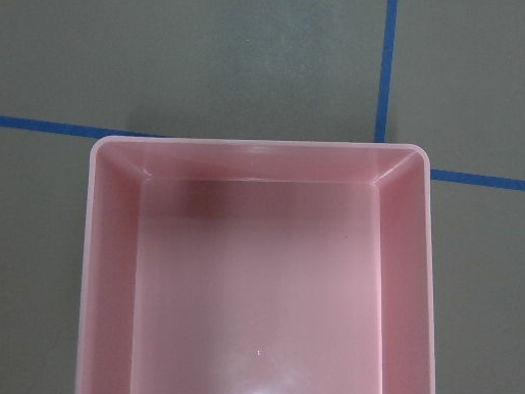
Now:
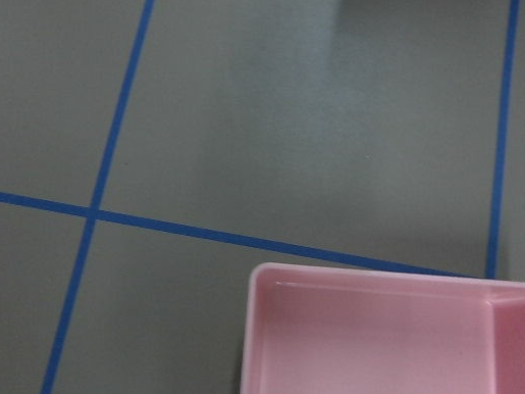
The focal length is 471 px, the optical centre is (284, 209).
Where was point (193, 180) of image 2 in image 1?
[56, 72]
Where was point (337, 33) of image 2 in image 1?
out of view
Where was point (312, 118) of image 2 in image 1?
[185, 1]
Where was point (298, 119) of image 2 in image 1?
[169, 3]
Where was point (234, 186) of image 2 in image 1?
[102, 77]
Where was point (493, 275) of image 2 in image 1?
hidden
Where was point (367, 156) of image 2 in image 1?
[246, 39]
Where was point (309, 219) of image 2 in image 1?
[185, 109]
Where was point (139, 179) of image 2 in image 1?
out of view
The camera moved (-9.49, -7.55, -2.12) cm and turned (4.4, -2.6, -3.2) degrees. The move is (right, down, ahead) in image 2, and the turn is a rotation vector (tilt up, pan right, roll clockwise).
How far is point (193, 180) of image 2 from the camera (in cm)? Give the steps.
In image 1: (56, 72)
Lens distortion: small
With the camera's turn undone = (56, 72) rotated by (-4.4, 2.6, 3.2) degrees = (93, 101)
Parallax in x = 93 - 193 = -100 px
Pixels from centre = 93 - 284 = -191 px
Depth = (focal length * move right - pixels from centre * move ahead) / parallax = (471 * (-9.49) - (-191) * (-2.12)) / (-100) = (-4469.79 - 404.92) / (-100) = -4874.71 / (-100) = 48.7 cm
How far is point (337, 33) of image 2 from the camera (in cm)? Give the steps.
In image 1: out of view, so can't triangulate
Depth by eye: about 52.2 cm
